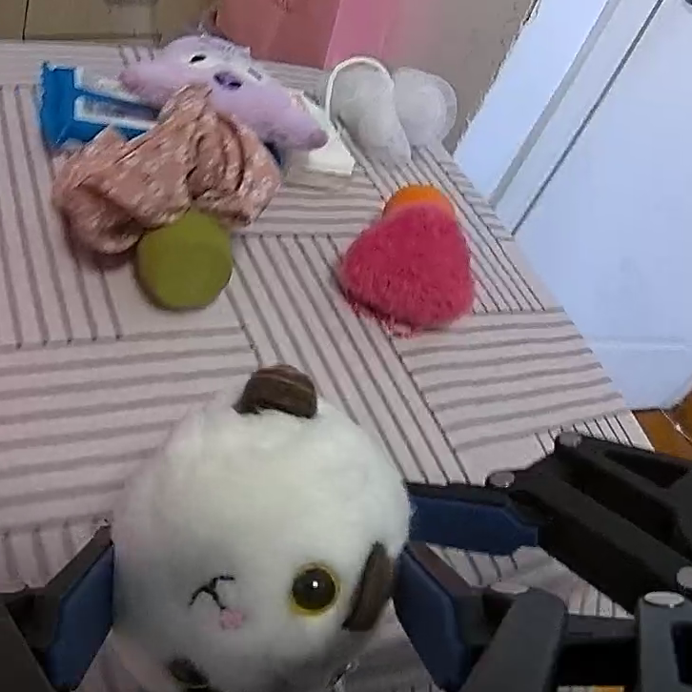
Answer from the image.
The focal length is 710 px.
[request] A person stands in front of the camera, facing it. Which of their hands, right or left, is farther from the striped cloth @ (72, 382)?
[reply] left
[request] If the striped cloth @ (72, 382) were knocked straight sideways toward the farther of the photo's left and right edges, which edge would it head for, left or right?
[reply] right
